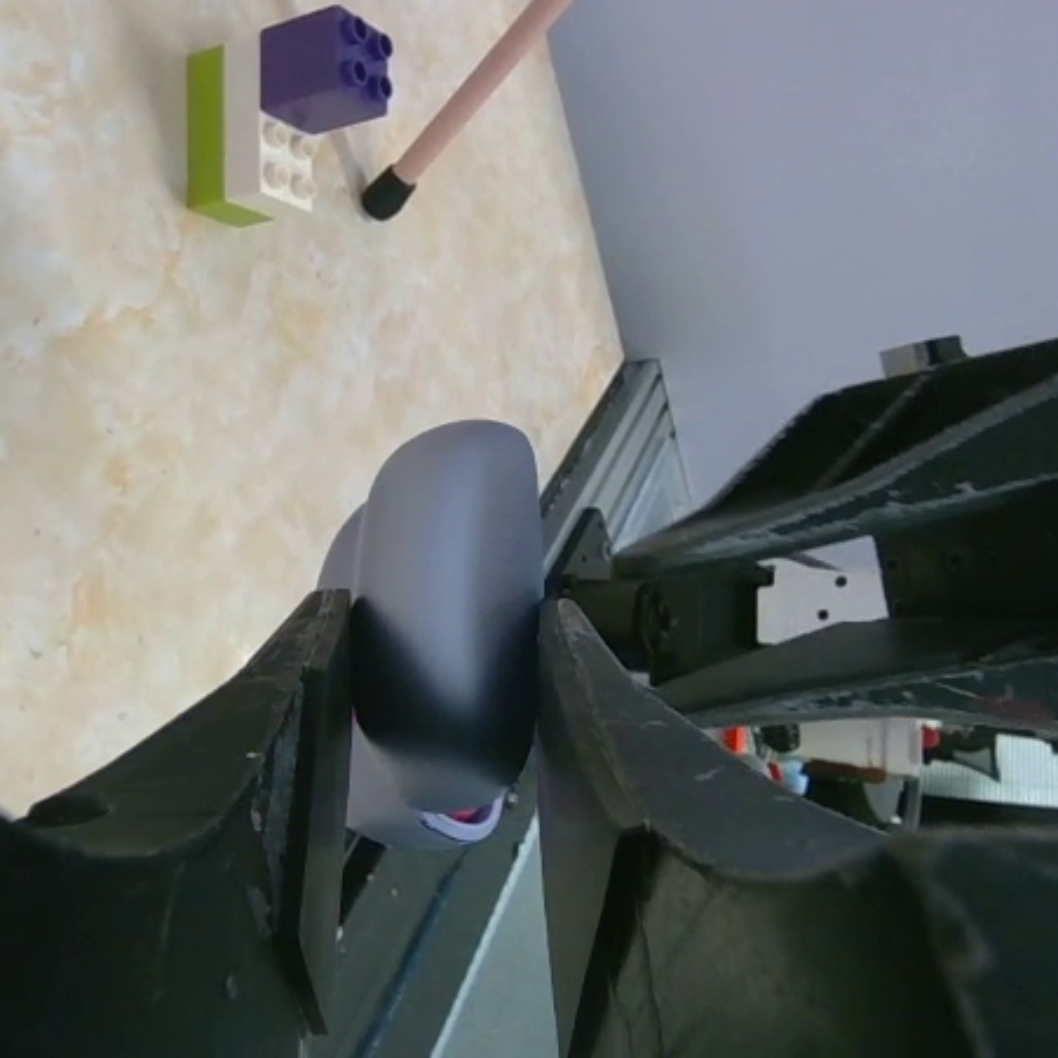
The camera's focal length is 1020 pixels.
Operator: Do you know how wide the block at (329, 55) is?
Options: 3 centimeters | 5 centimeters
Robot: 5 centimeters
Operator: Depth to the block at (329, 55), please.
Options: 37 centimeters | 8 centimeters | 4 centimeters | 17 centimeters
Robot: 37 centimeters
